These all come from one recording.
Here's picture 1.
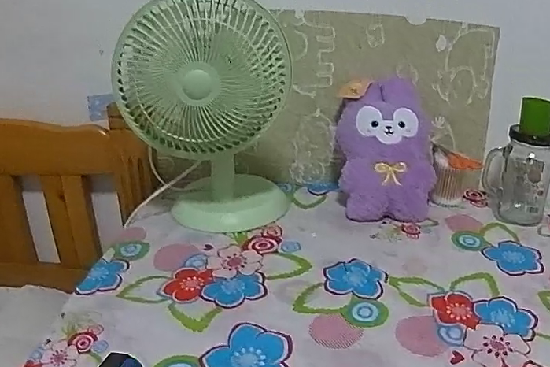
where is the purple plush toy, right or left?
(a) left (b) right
b
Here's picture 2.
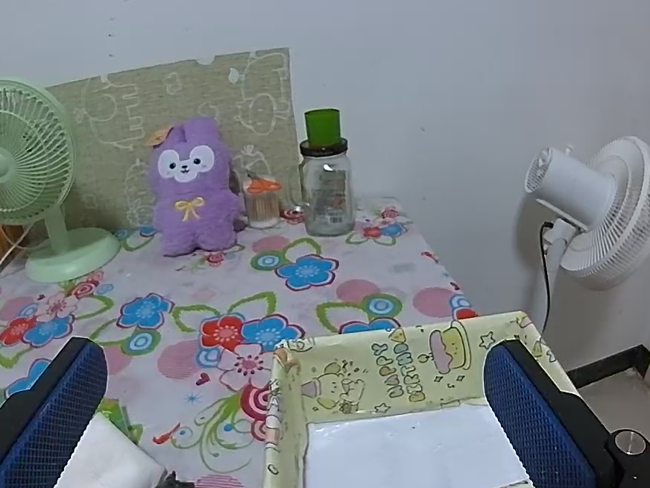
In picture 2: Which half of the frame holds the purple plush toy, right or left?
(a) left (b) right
a
